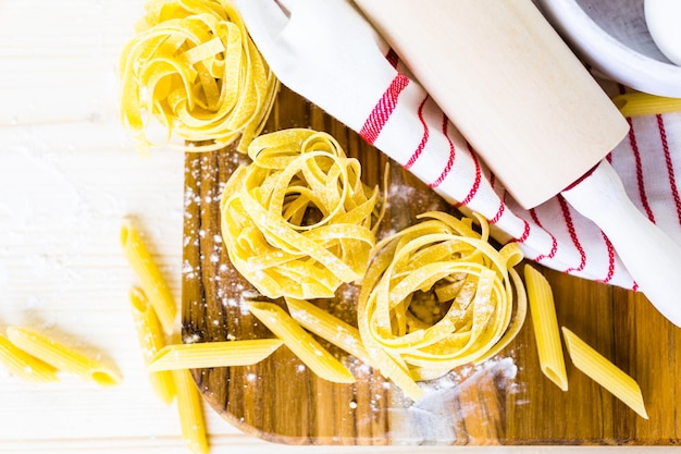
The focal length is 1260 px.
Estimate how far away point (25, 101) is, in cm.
53.6
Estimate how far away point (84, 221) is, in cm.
53.2
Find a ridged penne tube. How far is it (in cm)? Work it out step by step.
Location: (213, 354)
Endpoints: (147, 366), (283, 342)
Size in the image = sqrt((283 - 147)^2 + (366 - 342)^2) = 138 px
Physical size: about 5.1 cm
Depth = focal length * physical size / size in the image = 1260 * 5.1 / 138 = 46.6 cm
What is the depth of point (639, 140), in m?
0.469
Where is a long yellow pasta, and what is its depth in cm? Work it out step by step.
Location: (443, 289)
Endpoints: (360, 334), (521, 258)
Size in the image = sqrt((521 - 360)^2 + (334 - 258)^2) = 178 px
Physical size: about 6.5 cm
Depth = focal length * physical size / size in the image = 1260 * 6.5 / 178 = 46.0 cm
